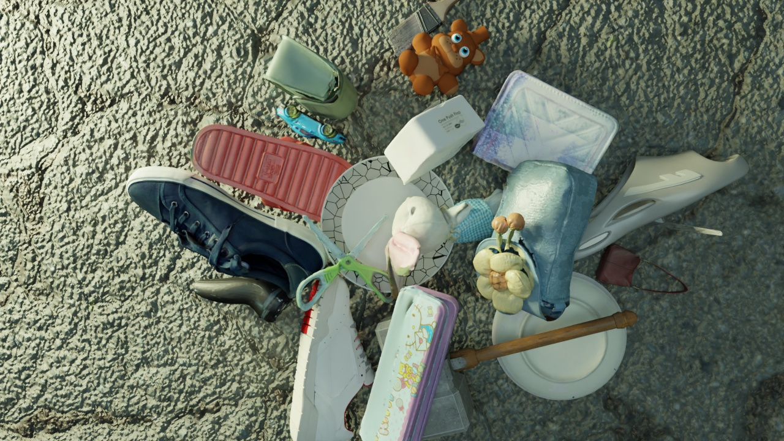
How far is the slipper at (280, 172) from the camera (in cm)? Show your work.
Edge pixels: (193, 143), (330, 188)
Actual size parallel to the image plane ≈ 20.3 cm
Size in the image = sqrt((330 - 193)^2 + (188 - 143)^2) = 144 px
Focal length ≈ 560 px
Depth = focal length * actual size / size in the image = 560 * 20.3 / 144 = 78.9 cm
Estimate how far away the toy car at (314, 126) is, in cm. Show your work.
Edge pixels: (275, 109), (343, 142)
Actual size parallel to the image plane ≈ 10.6 cm
Size in the image = sqrt((343 - 275)^2 + (142 - 109)^2) = 76 px
Depth = focal length * actual size / size in the image = 560 * 10.6 / 76 = 78.1 cm
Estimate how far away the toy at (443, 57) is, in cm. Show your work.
Edge pixels: (398, 57), (485, 57)
Actual size parallel to the image plane ≈ 11.8 cm
Size in the image = 485 - 398 = 87 px
Depth = focal length * actual size / size in the image = 560 * 11.8 / 87 = 76.0 cm
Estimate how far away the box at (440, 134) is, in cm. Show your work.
Edge pixels: (390, 165), (474, 110)
Actual size parallel to the image plane ≈ 13.1 cm
Size in the image = sqrt((474 - 390)^2 + (165 - 110)^2) = 100 px
Depth = focal length * actual size / size in the image = 560 * 13.1 / 100 = 73.4 cm
